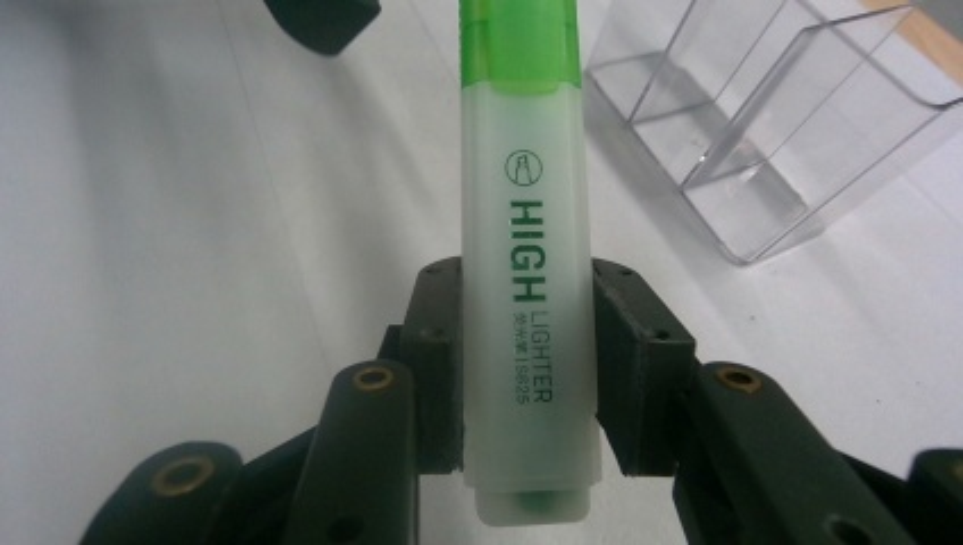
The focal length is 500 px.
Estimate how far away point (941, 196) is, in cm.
24.5
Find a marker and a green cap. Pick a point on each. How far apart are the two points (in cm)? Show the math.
Marker: pixel (525, 260), depth ≈ 7.7 cm
Green cap: pixel (518, 32), depth ≈ 8.2 cm
Difference in the image plane ≈ 3.8 cm
Depth difference = 8.2 - 7.7 = 0.5 cm
Distance = √(difference in the image plane² + depth difference²) = √(3.8² + 0.5²) = 3.8 cm
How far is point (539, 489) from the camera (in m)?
0.073
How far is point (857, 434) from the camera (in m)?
0.175
